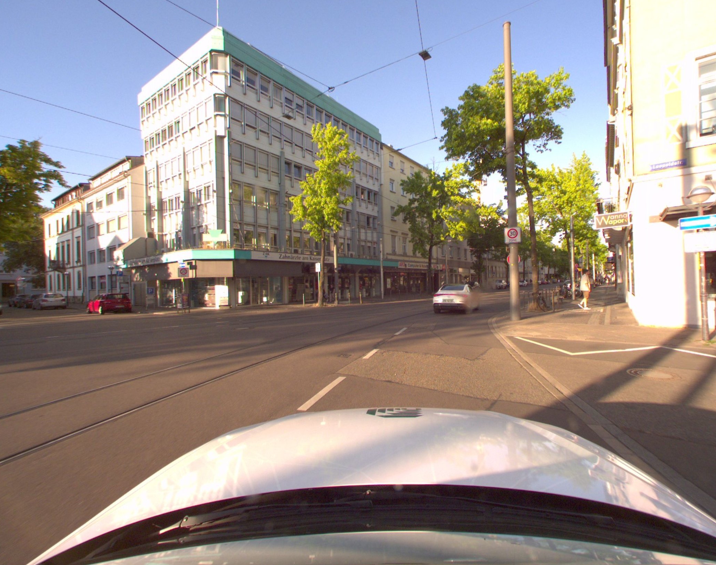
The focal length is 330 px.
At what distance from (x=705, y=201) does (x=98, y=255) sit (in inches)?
1970

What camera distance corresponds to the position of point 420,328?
11.1m

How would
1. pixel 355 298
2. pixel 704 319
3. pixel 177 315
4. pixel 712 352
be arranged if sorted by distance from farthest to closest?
pixel 355 298
pixel 177 315
pixel 704 319
pixel 712 352

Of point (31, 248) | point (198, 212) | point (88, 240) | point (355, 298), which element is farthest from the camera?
point (31, 248)

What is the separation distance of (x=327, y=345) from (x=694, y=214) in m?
10.8

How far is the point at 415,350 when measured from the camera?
7575 mm

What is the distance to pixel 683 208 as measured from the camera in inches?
311

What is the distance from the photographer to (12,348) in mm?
10335

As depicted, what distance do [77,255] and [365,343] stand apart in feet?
164

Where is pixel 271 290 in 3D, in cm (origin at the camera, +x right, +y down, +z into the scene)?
(-687, 65, 2799)

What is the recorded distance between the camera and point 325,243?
31976 millimetres

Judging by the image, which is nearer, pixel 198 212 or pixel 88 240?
pixel 198 212

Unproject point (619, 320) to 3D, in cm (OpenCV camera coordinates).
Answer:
(900, 128, 1067)

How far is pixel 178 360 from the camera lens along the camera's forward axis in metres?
7.41

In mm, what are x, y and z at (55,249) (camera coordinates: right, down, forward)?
(-41331, -4458, 50432)

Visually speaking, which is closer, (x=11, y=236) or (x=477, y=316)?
(x=477, y=316)

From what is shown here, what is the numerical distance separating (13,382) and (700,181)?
53.4 feet

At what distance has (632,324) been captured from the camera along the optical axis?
963cm

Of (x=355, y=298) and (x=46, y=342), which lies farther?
(x=355, y=298)

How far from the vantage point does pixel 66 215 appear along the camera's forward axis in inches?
1844

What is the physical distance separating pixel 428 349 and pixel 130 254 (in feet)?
97.7

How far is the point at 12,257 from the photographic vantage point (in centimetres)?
5513

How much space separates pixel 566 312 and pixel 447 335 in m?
7.61
